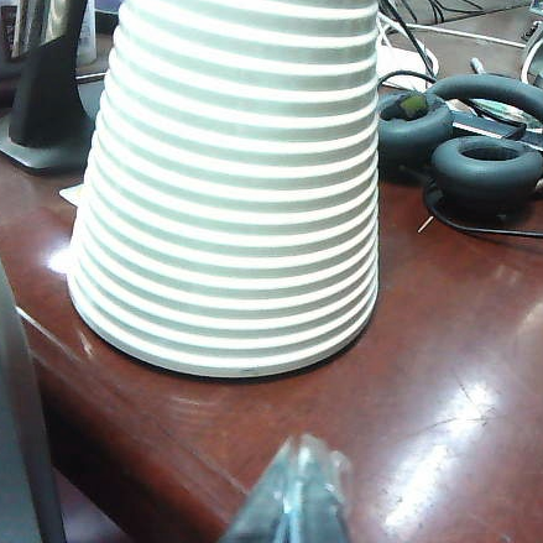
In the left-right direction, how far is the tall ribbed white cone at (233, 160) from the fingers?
3.8 cm to the left
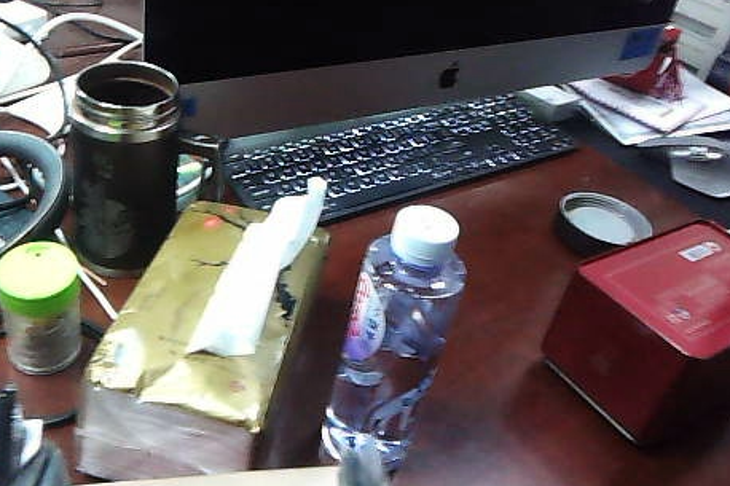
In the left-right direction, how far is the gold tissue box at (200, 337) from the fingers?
2.6 cm to the left
